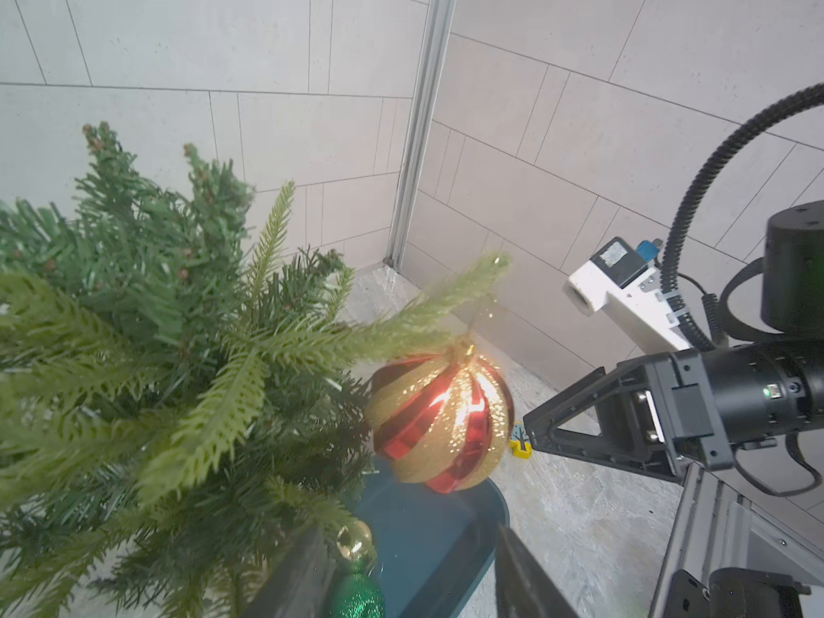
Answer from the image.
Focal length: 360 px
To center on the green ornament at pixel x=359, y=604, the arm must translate left.
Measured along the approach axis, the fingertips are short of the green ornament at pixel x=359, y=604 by 127 mm.
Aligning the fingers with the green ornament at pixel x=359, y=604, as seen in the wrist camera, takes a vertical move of 274 mm down.
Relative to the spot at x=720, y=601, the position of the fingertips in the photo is higher.
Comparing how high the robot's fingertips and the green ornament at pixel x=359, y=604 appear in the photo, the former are higher.
